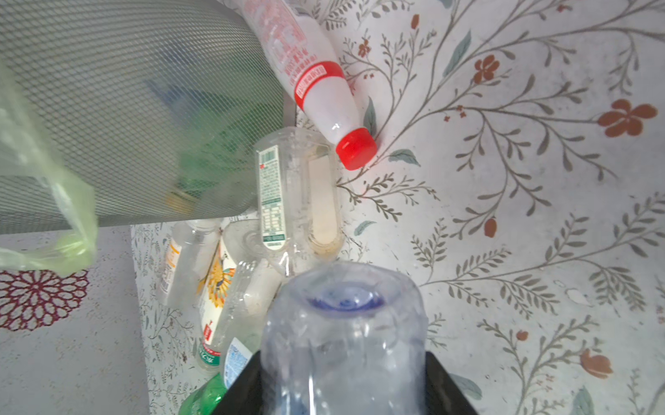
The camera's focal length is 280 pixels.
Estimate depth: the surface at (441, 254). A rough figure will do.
Approx. 19cm

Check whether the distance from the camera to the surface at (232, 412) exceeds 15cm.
No

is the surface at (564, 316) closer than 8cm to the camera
No

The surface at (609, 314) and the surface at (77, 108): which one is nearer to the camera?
The surface at (609, 314)

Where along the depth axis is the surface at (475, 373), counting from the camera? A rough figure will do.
Approx. 17cm

